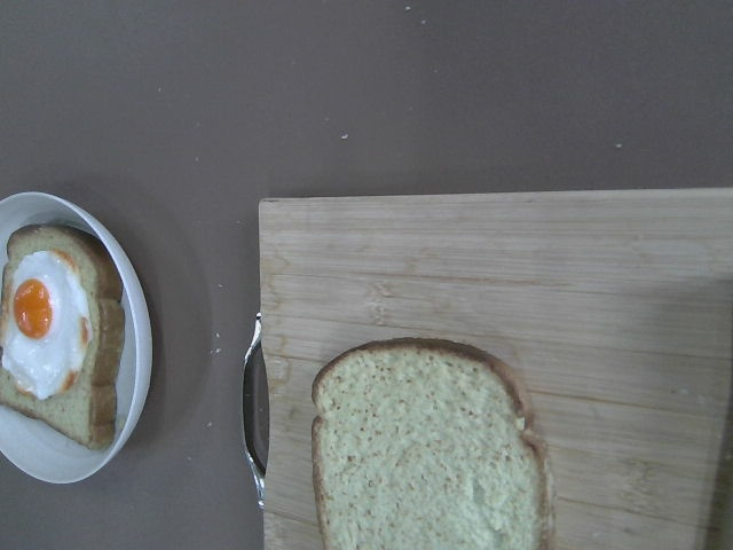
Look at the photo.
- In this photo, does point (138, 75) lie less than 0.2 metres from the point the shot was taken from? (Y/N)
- N
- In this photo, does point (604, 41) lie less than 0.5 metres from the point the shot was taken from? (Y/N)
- Y
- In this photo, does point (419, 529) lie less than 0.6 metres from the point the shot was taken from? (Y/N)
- Y
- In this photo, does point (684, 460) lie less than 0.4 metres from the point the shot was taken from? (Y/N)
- Y
